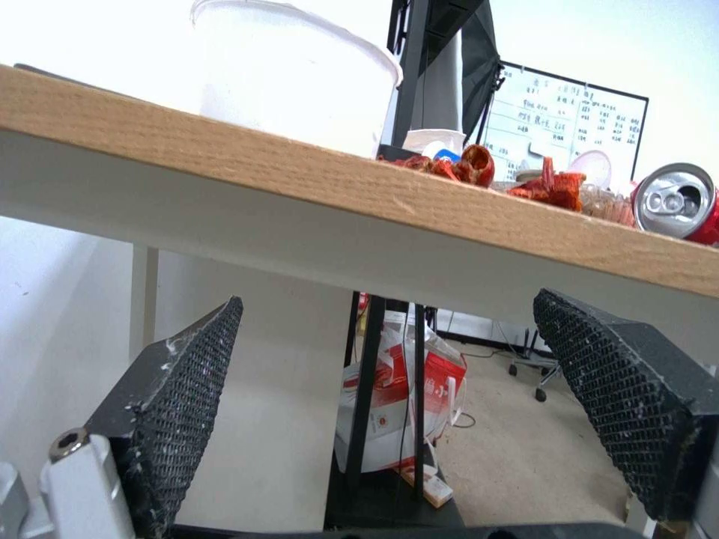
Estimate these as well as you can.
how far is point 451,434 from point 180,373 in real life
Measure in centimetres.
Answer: 171.1 centimetres.
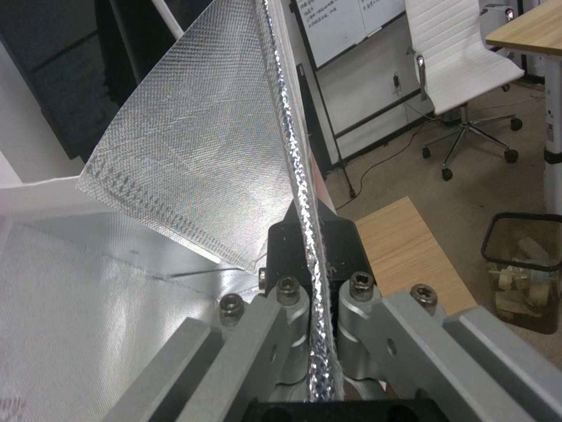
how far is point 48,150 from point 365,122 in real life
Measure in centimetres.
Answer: 234.6 centimetres.
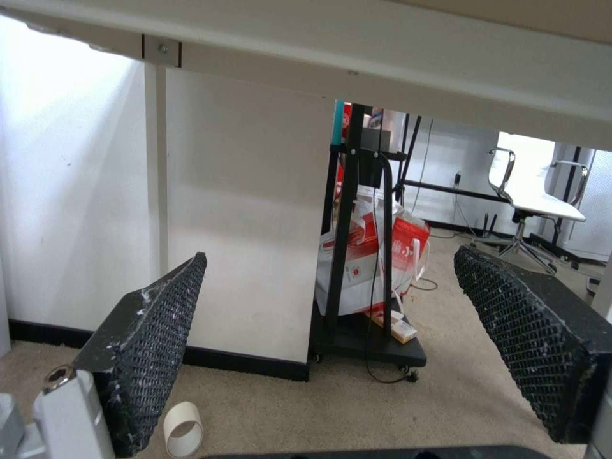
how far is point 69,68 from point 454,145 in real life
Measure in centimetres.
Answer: 276.9 centimetres.
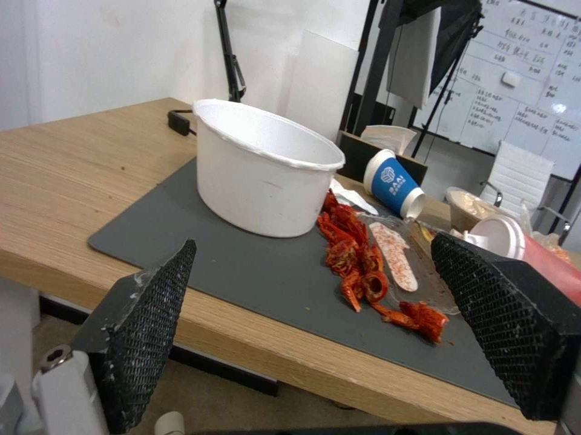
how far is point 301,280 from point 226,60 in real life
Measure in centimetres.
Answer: 50.3 centimetres.
